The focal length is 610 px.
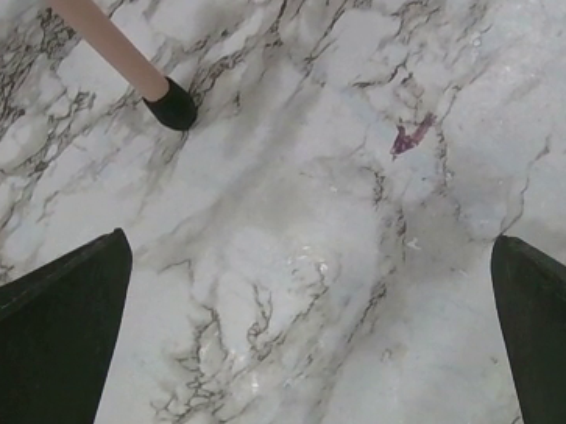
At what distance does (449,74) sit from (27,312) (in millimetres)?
230

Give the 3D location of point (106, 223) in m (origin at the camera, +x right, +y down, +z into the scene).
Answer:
(-0.089, 0.005, 0.321)

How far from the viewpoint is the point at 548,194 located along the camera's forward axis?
266mm

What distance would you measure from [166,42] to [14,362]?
248 mm

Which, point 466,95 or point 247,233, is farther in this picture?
point 247,233

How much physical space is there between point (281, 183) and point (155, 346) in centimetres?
10.1

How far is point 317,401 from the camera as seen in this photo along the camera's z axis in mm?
286

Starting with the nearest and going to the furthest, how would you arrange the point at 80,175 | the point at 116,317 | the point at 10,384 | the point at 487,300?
the point at 10,384, the point at 116,317, the point at 487,300, the point at 80,175

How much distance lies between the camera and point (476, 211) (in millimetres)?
274

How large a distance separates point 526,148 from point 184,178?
0.544 feet

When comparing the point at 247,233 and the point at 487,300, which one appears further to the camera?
the point at 247,233

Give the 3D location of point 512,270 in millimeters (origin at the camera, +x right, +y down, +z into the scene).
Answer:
(50, 13, 130)

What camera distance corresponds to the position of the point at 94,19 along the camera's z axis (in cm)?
24.5

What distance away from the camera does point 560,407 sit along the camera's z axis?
0.104 m

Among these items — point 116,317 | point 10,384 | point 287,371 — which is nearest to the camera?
point 10,384

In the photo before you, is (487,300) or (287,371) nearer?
(487,300)

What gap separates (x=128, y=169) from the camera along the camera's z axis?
32.0 centimetres

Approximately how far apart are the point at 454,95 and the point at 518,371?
0.179 m

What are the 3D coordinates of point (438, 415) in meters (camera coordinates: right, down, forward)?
(0.069, 0.090, 0.271)

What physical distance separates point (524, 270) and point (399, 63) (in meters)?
0.187

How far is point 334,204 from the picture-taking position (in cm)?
29.1

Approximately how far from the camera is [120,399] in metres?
0.310

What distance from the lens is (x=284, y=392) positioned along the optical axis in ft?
0.951
